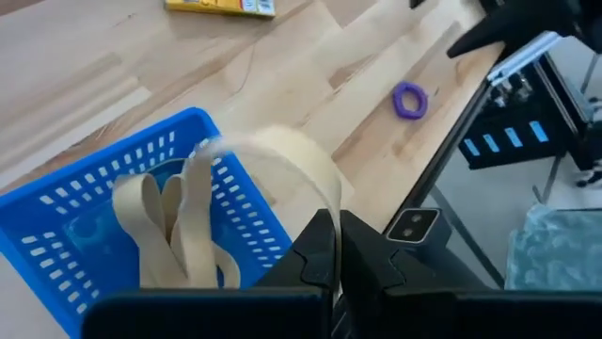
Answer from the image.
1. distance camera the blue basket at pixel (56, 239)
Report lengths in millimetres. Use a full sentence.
In camera coordinates, the blue basket at pixel (56, 239) has a depth of 173 mm.
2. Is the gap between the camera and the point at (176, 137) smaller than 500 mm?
yep
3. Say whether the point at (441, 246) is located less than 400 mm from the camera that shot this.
yep
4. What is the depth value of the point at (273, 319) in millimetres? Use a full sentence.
Seen from the camera, the point at (273, 319) lies at a depth of 35 mm.
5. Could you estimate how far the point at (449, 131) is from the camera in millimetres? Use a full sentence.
In this image, the depth of the point at (449, 131) is roughly 394 mm.
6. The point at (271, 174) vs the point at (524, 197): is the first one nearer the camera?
yep
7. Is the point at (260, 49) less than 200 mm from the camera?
nope
